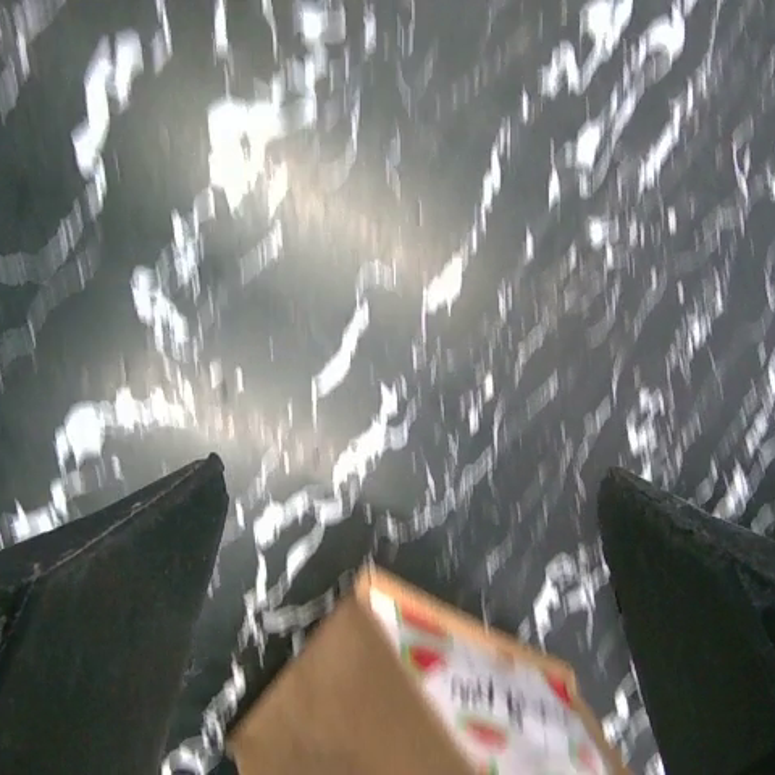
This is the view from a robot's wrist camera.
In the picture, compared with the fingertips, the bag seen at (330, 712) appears lower.
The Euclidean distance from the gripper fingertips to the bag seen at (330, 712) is 25.3 centimeters.
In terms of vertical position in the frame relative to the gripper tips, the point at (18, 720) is further down.
